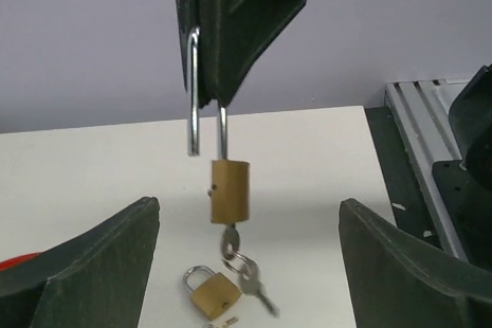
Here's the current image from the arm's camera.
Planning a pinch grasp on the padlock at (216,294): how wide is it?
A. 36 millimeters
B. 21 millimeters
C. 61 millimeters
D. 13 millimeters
A. 36 millimeters
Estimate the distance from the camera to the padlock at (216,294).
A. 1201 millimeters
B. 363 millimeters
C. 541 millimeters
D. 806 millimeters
B. 363 millimeters
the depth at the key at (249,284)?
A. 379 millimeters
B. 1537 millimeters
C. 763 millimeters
A. 379 millimeters
